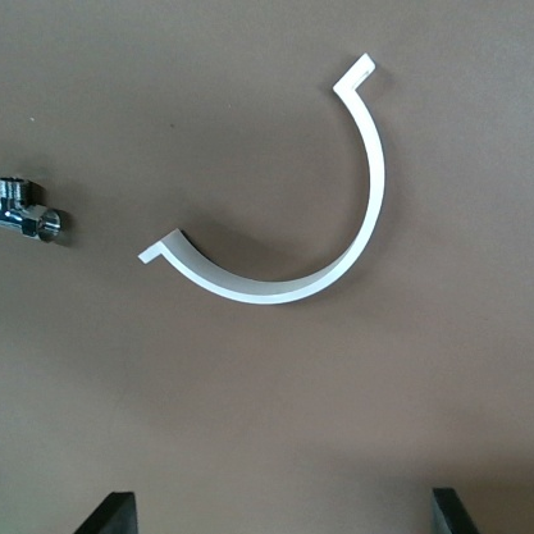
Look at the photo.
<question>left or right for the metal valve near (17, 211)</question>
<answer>left</answer>
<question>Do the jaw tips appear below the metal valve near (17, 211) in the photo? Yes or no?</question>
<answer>Yes</answer>
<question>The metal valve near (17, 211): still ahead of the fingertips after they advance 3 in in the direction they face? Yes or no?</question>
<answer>Yes</answer>
